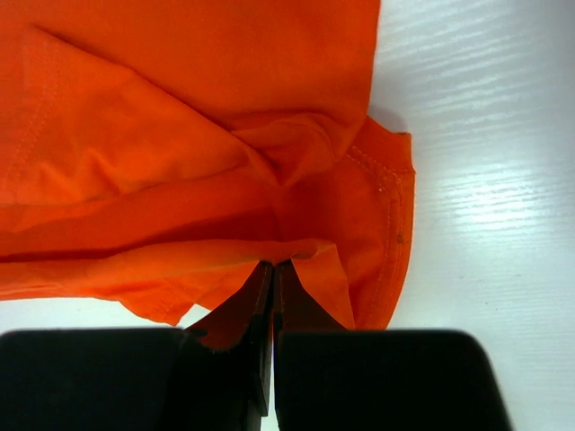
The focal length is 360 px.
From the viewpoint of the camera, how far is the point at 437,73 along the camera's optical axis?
166 millimetres

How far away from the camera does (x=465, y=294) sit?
21.9 cm

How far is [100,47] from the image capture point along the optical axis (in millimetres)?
194

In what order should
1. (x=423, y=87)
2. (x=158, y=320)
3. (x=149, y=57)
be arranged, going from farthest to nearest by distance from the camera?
(x=158, y=320) → (x=149, y=57) → (x=423, y=87)

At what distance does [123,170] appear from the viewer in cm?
20.9

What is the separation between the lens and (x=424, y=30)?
6.26 inches

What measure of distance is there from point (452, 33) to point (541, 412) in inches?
10.31

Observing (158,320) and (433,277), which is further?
(158,320)

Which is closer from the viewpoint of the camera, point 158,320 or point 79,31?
point 79,31

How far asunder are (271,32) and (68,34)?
11.7 centimetres

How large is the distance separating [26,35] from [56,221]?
0.399ft

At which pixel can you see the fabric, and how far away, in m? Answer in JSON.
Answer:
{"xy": [225, 180], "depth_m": 0.211}

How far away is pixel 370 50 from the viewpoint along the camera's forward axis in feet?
0.547

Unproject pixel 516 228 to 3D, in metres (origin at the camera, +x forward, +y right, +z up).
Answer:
(0.192, 0.124, -0.006)

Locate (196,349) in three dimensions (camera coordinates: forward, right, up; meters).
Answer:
(0.039, -0.010, -0.014)

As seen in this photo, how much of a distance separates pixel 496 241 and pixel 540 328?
70 mm

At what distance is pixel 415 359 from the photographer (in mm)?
32

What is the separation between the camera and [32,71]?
207mm
